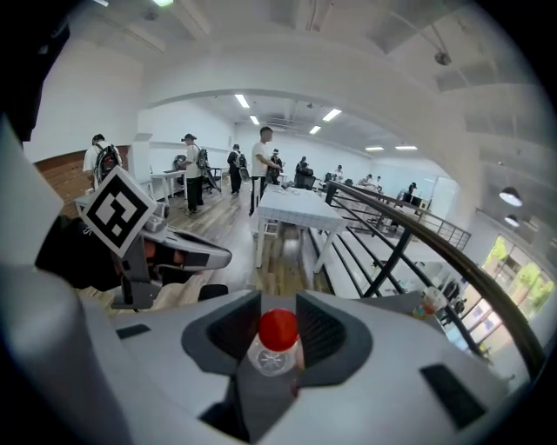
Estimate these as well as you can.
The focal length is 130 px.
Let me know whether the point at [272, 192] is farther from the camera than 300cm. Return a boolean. False
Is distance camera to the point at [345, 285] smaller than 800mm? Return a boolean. False
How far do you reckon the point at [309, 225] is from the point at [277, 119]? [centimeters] Just about 634.0cm.
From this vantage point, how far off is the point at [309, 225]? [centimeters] It's 119.3cm away.
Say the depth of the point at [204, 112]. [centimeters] Maybe 312.8cm.
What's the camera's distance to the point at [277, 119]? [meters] Roughly 5.177m from the viewpoint.
